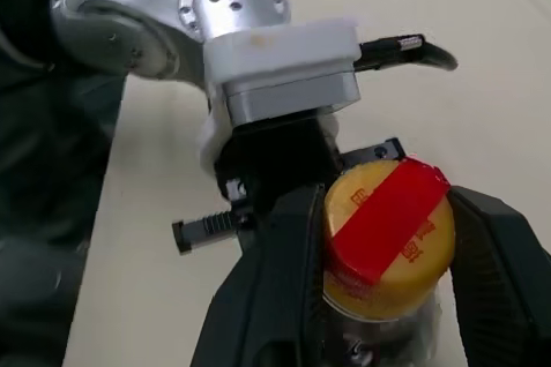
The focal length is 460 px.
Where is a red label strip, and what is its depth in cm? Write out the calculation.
Location: (388, 216)
Endpoints: (365, 199), (411, 237)
Span in pixels = sqrt((411 - 365)^2 + (237 - 199)^2) = 60 px
Actual span ≈ 1.1 cm
Distance from the camera = focal length * actual span / span in pixels = 460 * 1.1 / 60 = 8.4 cm
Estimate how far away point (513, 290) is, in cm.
6.6
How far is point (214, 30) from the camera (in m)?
0.217
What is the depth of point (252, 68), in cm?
13.9
